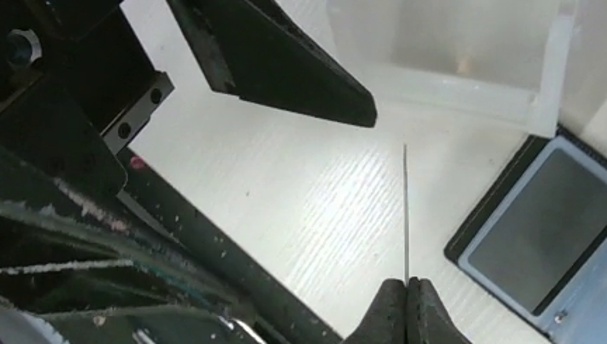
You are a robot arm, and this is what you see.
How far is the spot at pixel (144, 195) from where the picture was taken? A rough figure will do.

47 centimetres.

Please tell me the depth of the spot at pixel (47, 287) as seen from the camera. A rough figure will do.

20 centimetres.

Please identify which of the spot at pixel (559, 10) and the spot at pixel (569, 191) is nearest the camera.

The spot at pixel (559, 10).

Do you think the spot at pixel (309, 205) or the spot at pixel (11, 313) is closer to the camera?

The spot at pixel (309, 205).

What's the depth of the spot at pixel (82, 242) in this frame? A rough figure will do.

18 centimetres.

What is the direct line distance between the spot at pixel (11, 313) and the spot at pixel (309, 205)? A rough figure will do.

28 centimetres.

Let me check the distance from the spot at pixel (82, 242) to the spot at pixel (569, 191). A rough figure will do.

26 centimetres.

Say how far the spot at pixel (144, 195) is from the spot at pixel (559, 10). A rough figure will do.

32 centimetres.

